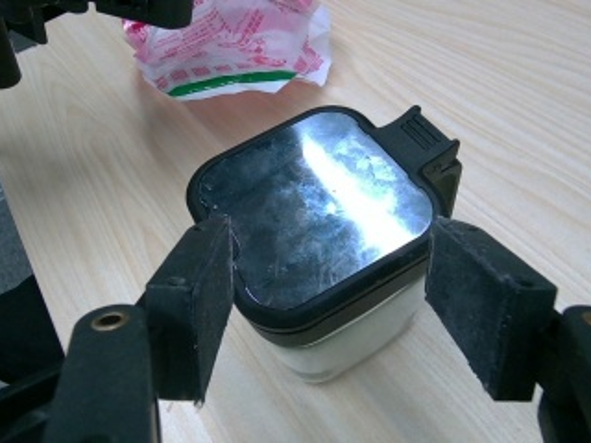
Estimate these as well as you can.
Input: Now find how far the container at [322, 207] is from point [266, 368]. Report lengths in meters. Reply in plain English.
Output: It comes to 0.098 m.
Input: Tell me the distance between the camera and point [266, 368]. Report lengths in meters. Reply in plain English.
Output: Maybe 0.191 m.
Input: Give me the depth of point [357, 266]. Report lengths in meters. Reply in plain English.
Output: Estimated at 0.120 m.
Input: How far apart are point [398, 270] and point [477, 59] in real space, point to point, in meters? Reply in plain English.
Output: 0.234 m
Input: How far is the container at [322, 207] from where the picture was taken, in meters? Reply in plain English.
Output: Roughly 0.131 m.
Input: Tell me whether point [398, 270] is closer to the camera than point [71, 290]. True or false?
Output: true
